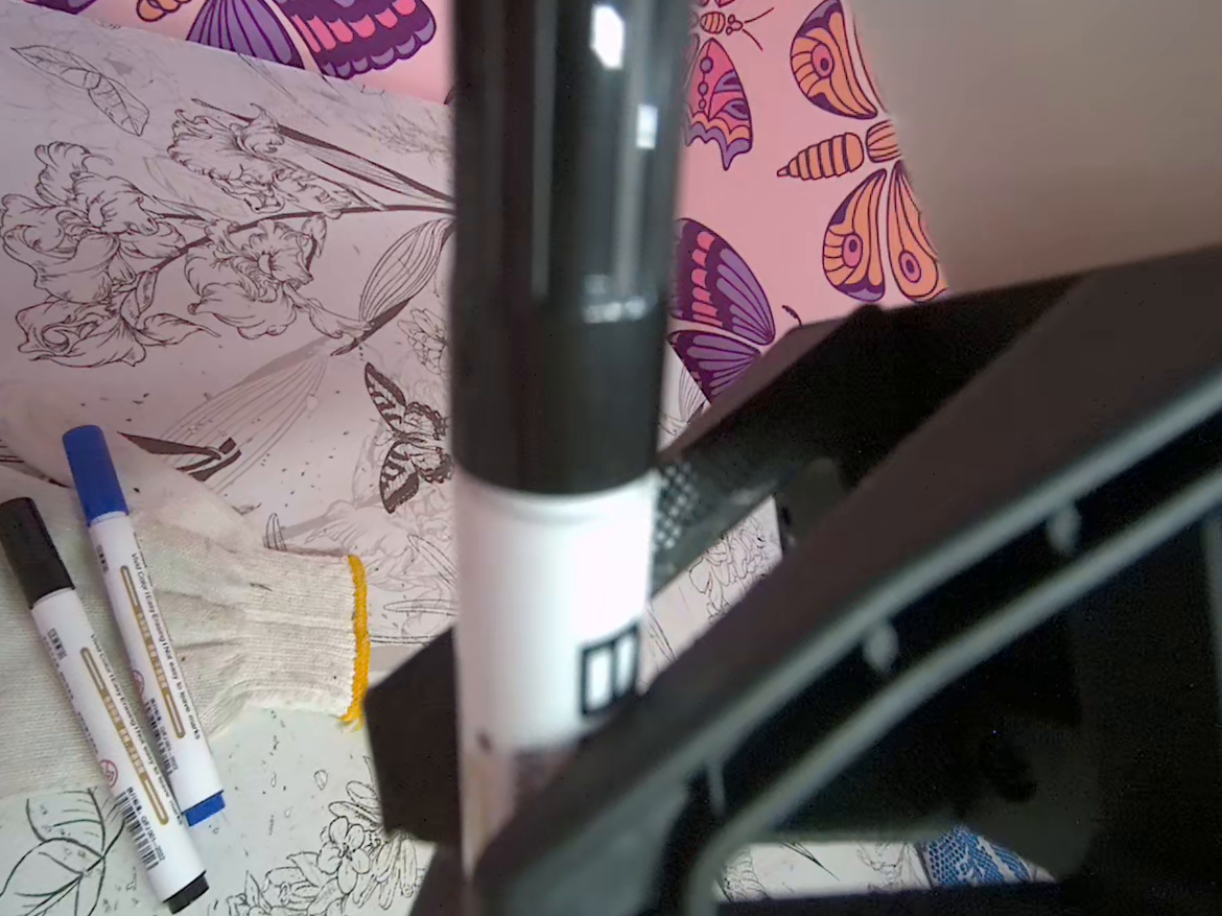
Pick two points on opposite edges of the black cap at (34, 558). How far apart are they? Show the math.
Physical size ≈ 3.4 cm
Edges: (7, 501), (51, 594)
Size in the image = sqrt((51 - 7)^2 + (594 - 501)^2) = 103 px
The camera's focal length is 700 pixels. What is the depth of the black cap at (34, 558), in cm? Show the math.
Distance = focal length * physical size / size in the image = 700 * 3.4 / 103 = 23.1 cm
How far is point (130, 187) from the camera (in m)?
0.367
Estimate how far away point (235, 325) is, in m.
0.364
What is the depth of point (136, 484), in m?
0.286
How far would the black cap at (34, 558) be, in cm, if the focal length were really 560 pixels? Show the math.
Distance = focal length * physical size / size in the image = 560 * 3.4 / 103 = 18.5 cm
